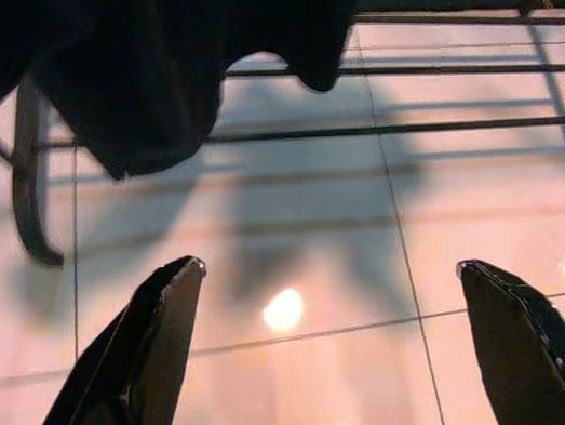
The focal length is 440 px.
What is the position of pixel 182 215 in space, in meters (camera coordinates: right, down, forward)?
(-0.190, 0.006, 0.842)

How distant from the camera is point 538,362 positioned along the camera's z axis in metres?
0.074

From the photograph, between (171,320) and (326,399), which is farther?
(326,399)

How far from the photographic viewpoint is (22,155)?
2.225 feet

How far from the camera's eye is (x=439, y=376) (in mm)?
783

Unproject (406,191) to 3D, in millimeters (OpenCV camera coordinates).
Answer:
(258, -43, 898)

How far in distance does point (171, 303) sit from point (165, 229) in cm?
76.6

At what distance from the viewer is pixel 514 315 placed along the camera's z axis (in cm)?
8.2

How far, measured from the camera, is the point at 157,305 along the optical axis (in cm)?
8.5

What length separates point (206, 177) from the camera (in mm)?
870

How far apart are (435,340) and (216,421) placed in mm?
418

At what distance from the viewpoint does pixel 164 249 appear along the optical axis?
818mm

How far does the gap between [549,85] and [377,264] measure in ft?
2.136

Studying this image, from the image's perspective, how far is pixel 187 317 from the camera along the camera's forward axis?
3.94 inches

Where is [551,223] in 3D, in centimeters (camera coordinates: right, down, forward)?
(57.9, 2.3, 90.8)

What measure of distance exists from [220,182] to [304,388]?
41.4cm

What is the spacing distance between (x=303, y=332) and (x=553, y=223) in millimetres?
592

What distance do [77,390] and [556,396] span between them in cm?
7.7

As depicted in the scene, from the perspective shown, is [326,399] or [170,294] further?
[326,399]

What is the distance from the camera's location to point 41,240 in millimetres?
695

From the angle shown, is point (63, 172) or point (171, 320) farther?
point (63, 172)
